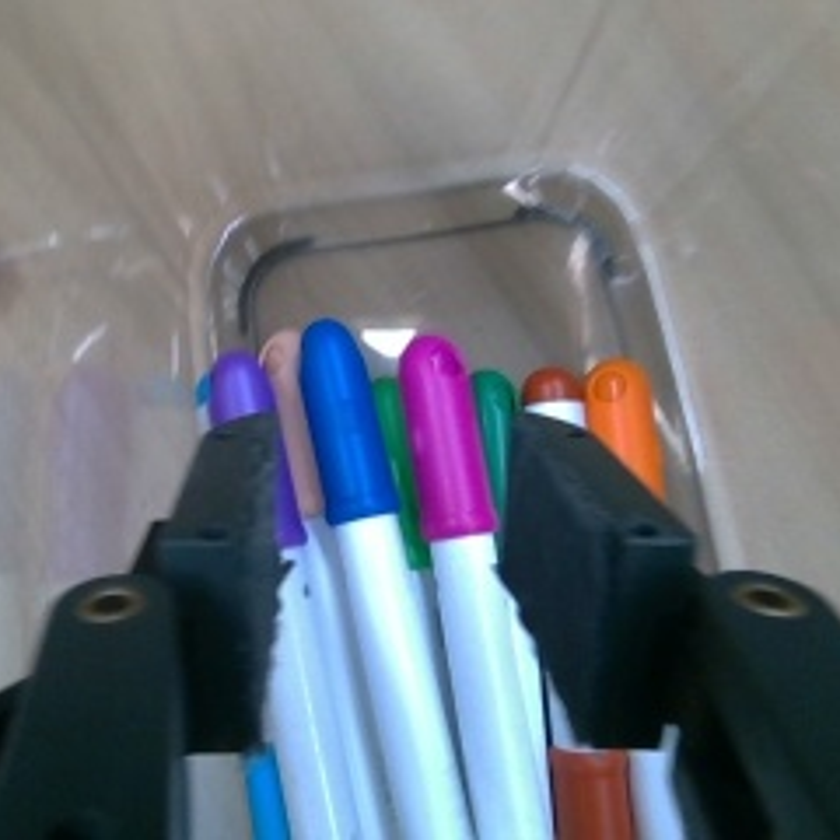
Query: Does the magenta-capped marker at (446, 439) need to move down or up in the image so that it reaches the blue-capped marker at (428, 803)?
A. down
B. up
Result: A
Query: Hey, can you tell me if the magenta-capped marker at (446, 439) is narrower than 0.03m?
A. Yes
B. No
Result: A
